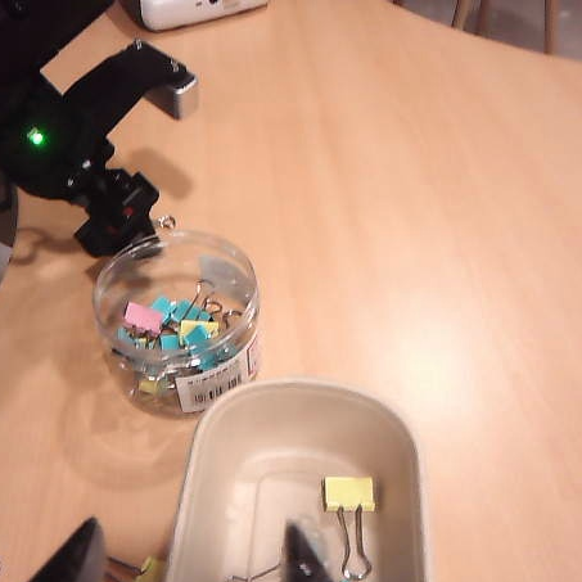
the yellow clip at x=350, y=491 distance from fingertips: 230 mm
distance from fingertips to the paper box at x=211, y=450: 202 mm
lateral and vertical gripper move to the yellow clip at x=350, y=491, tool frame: right by 62 mm, then down by 162 mm
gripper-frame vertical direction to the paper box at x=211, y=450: down
